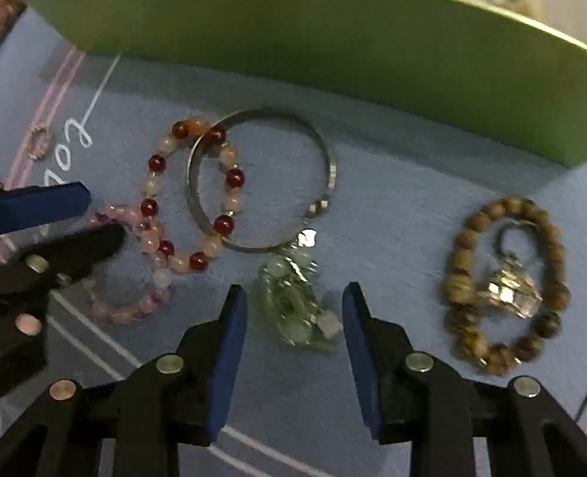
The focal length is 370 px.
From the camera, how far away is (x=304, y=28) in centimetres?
10.6

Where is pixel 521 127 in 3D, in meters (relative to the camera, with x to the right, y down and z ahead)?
(0.088, -0.041, 0.116)

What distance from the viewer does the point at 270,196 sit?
14.8 centimetres

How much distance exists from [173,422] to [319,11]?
0.114 metres

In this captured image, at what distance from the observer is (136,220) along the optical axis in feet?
0.512

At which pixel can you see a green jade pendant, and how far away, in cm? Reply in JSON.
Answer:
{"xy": [296, 299], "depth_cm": 13.3}

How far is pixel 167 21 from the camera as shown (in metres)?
0.121

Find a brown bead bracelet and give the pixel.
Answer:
(503, 285)

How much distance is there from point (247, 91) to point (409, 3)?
0.093m

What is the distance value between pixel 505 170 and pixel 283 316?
0.357 feet

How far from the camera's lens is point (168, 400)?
2.73 inches

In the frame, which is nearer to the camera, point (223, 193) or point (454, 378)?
point (454, 378)

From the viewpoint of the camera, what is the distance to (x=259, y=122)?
152mm

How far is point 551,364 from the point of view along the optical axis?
0.122 metres

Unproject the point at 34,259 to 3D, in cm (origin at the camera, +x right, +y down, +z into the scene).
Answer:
(-9.1, 1.0, 10.5)

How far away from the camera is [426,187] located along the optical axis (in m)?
0.139

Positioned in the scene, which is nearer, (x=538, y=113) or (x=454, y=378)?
(x=454, y=378)

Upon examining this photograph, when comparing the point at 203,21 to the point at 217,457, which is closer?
the point at 203,21

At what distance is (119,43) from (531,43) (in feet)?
0.592
